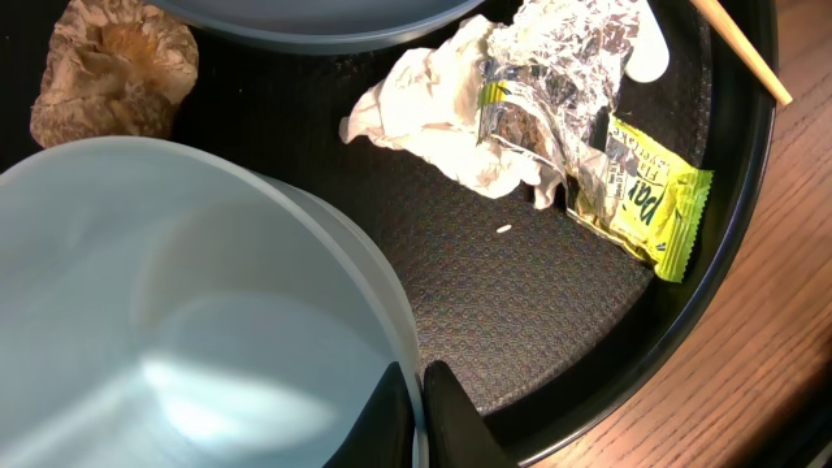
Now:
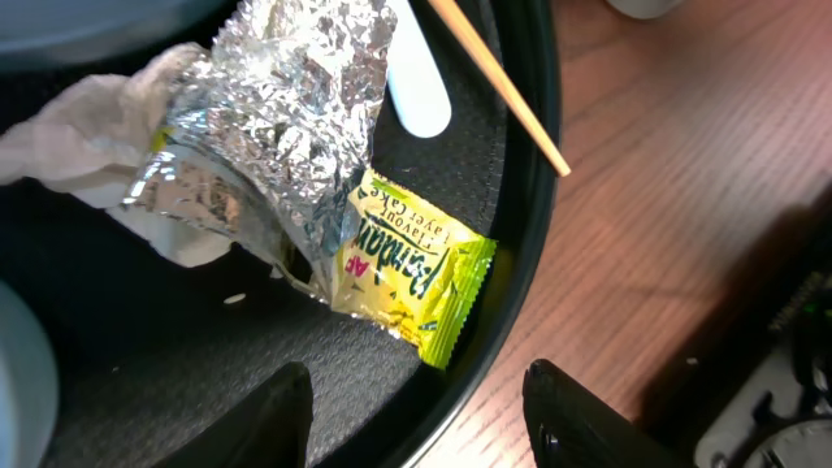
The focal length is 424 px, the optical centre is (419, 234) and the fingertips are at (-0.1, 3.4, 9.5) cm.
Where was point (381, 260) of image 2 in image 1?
[618, 191]
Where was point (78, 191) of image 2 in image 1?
[405, 141]
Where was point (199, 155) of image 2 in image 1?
[525, 101]
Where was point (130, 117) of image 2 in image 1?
[442, 80]
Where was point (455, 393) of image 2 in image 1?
[694, 301]
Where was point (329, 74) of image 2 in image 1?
[593, 31]
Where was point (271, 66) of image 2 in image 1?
[553, 29]
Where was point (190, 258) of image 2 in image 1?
[491, 191]
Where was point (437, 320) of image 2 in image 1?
[665, 242]
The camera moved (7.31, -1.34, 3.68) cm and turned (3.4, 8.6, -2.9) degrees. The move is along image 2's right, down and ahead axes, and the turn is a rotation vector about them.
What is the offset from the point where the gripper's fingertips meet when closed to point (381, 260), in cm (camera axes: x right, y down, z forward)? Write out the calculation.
Same point in image 1: (618, 191)
Lens distortion: small
Corrected for the turn = (618, 191) rotated by (-3.4, -8.6, 2.9) degrees = (546, 226)
Shift in x = 546 - 381 = 165 px
Pixels from centre = 546 - 419 = 127 px
Depth = (focal length * move right - pixels from centre * move ahead) / shift = (424 * 7.31 - 127 * 3.68) / 165 = (3099.44 - 467.36) / 165 = 2632.08 / 165 = 16.0 cm
Right of the camera = (x - centre x) * depth / focal length = (381 - 419) * 16.0 / 424 = -1.4 cm
Down from the camera = (y - centre y) * depth / focal length = (260 - 234) * 16.0 / 424 = 1.0 cm
From the fingertips = (right, down, depth) - fingertips = (-1.4, 1.0, 16.0) - (-0.1, 3.4, 9.5) = (-1.3, -2.4, 6.5) cm
Between the fingers? no
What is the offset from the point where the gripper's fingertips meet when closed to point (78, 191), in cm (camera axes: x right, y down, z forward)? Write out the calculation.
Same point in image 1: (405, 141)
Lens distortion: small
Corrected for the turn = (405, 141) rotated by (-3.4, -8.6, 2.9) degrees = (345, 164)
Shift in x = 345 - 78 = 267 px
Pixels from centre = 345 - 419 = -74 px
Depth = (focal length * move right - pixels from centre * move ahead) / shift = (424 * 7.31 - (-74) * 3.68) / 267 = (3099.44 - (-272.32)) / 267 = 3371.76 / 267 = 12.6 cm
Right of the camera ~ -10.3 cm
Down from the camera ~ -1.3 cm
From the fingertips = (right, down, depth) - fingertips = (-10.3, -1.3, 12.6) - (-0.1, 3.4, 9.5) = (-10.2, -4.7, 3.1) cm
Between the fingers? no
